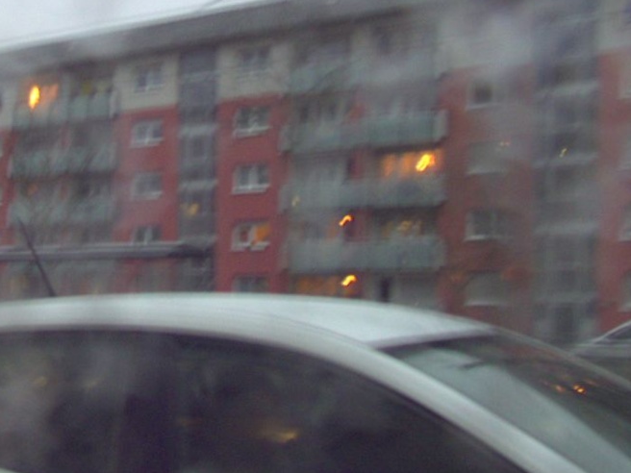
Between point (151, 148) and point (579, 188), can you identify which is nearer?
point (579, 188)

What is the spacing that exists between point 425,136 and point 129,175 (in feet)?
47.9

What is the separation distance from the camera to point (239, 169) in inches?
1830

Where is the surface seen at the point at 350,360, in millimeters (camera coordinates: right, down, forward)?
(89, 346, 2841)

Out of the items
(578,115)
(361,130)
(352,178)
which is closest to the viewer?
(361,130)

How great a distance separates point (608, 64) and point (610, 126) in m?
2.28

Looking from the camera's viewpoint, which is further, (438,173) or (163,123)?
(163,123)

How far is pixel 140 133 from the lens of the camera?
50.1 meters

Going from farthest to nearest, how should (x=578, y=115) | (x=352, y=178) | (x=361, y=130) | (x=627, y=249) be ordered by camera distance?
(x=352, y=178) > (x=578, y=115) > (x=361, y=130) > (x=627, y=249)

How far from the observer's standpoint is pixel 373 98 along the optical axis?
4497 cm

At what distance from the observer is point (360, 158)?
4380 centimetres

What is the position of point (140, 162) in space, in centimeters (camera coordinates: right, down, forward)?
(-870, -362, 4776)

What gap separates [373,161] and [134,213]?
11997 millimetres

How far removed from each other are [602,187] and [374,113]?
9.88 metres

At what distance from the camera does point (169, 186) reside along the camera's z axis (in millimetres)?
47027

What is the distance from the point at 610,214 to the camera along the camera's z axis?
4027 centimetres

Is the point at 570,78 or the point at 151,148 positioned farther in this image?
the point at 151,148

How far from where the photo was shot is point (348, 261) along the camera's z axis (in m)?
43.3

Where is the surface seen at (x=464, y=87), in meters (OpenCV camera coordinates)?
(5.75, -5.88, 42.57)

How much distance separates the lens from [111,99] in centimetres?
4844

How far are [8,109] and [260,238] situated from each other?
15.6 m

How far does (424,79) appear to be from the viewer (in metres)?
43.9

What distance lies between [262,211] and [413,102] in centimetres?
791
